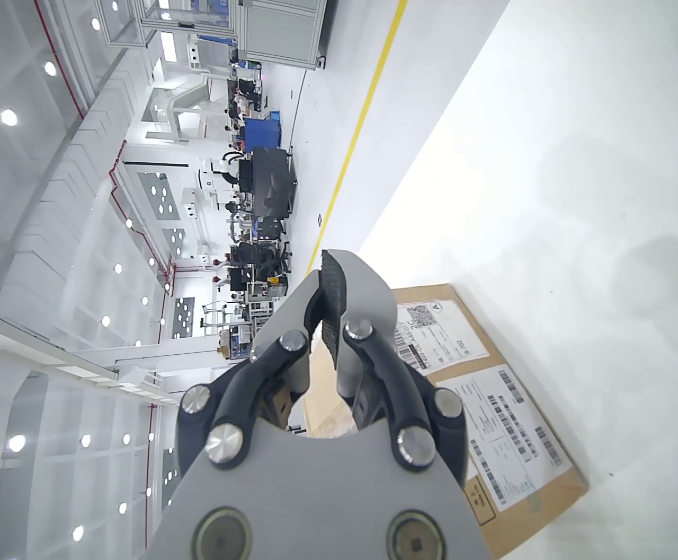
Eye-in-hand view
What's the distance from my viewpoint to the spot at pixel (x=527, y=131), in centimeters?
roughly 21.8 cm
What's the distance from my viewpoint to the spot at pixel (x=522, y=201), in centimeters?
roughly 23.0 cm
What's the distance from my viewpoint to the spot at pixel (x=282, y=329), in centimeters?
roughly 9.2 cm
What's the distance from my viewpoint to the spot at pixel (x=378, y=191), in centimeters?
roughly 153.1 cm
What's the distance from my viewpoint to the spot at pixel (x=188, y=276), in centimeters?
roughly 639.6 cm
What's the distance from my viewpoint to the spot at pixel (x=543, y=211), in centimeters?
roughly 21.3 cm
